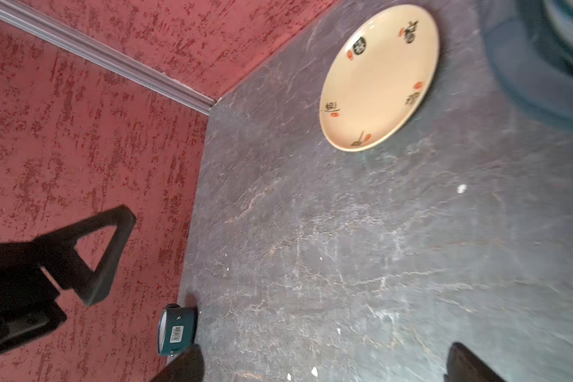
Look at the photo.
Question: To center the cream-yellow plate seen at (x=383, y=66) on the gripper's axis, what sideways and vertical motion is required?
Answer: right by 7.6 centimetres / up by 10.4 centimetres

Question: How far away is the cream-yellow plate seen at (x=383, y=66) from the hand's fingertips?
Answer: 29.9 centimetres

